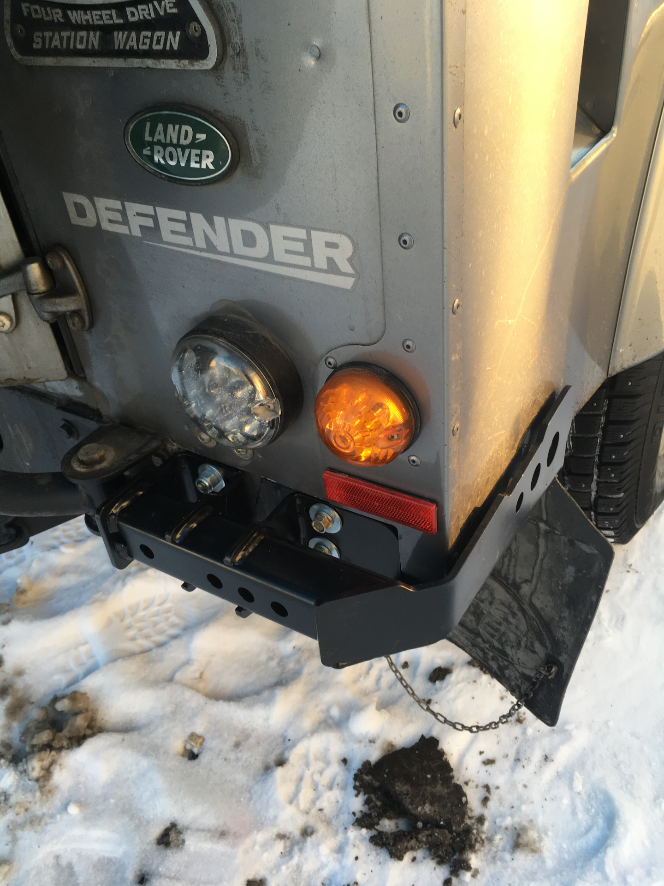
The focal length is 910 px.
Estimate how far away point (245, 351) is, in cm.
65.3
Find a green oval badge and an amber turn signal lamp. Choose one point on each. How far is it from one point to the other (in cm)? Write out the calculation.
Green oval badge: at (180, 145), depth ~ 61.4 cm
Amber turn signal lamp: at (365, 416), depth ~ 63.2 cm
Difference in the image plane ~ 22.0 cm
Depth difference = 63.2 - 61.4 = 1.8 cm
Total distance = sqrt(difference in the image plane**2 + depth difference**2) = sqrt(22.0**2 + 1.8**2) = 22.1 cm
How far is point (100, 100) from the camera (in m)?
0.64
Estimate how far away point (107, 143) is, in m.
0.65
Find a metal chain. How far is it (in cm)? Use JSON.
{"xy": [474, 728], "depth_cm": 94.0}
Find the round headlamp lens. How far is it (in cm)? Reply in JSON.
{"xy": [225, 392], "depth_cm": 67.4}
